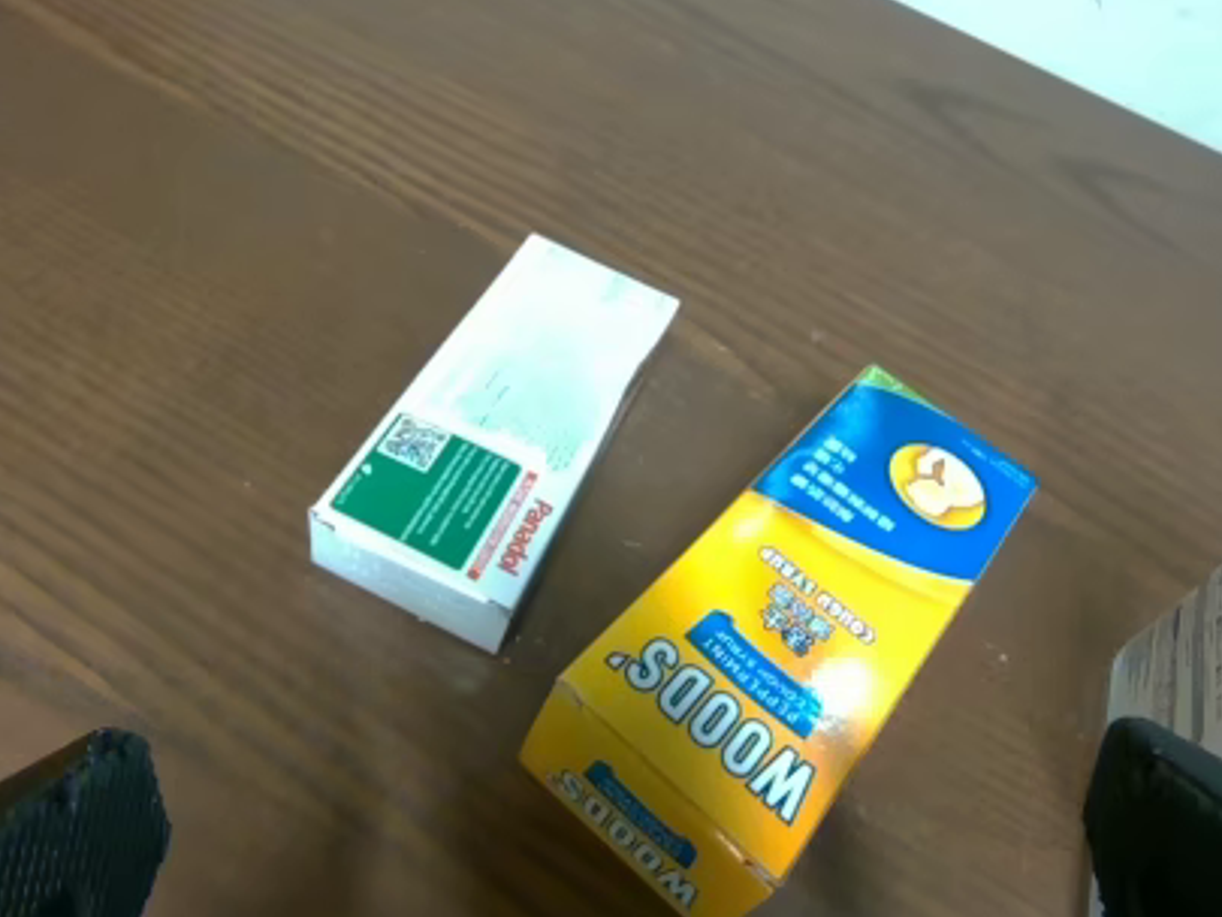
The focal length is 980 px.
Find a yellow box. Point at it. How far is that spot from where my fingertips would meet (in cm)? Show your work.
Where the fingertips would meet: pixel (593, 777), depth: about 9.5 cm
Yellow box: pixel (719, 710), depth: about 19.8 cm
Ahead = object depth - fingertip depth = 19.8 - 9.5 = 10.3 cm
Right of the fingertips: about 2.4 cm
Down from the fingertips: about 2.3 cm
Total distance = sqrt(ahead^2 + right^2 + down^2) = sqrt(10.3^2 + 2.4^2 + 2.3^2) = 10.8 cm
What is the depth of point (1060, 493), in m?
0.33
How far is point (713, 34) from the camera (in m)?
0.47
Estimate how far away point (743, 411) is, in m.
0.31
